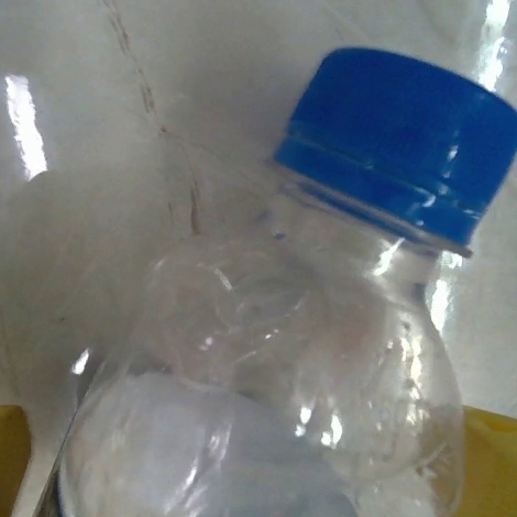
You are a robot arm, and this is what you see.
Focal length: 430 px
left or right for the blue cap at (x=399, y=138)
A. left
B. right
B
